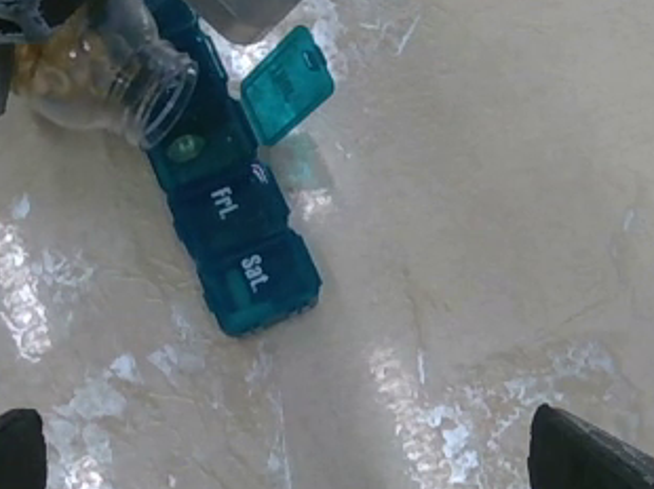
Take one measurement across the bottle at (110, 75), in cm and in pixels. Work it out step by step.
Actual size ≈ 4.6 cm
Endpoints: (56, 122), (157, 36)
Apparent size = √((157 - 56)² + (122 - 36)²) = 133 px
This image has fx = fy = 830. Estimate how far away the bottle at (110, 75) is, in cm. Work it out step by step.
Depth = focal length × actual size / apparent size = 830 × 4.6 / 133 = 28.7 cm
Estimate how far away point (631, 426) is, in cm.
30.5
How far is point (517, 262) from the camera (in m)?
0.32
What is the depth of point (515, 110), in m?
0.33
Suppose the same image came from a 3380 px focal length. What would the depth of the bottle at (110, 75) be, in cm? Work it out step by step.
Depth = focal length × actual size / apparent size = 3380 × 4.6 / 133 = 116.9 cm
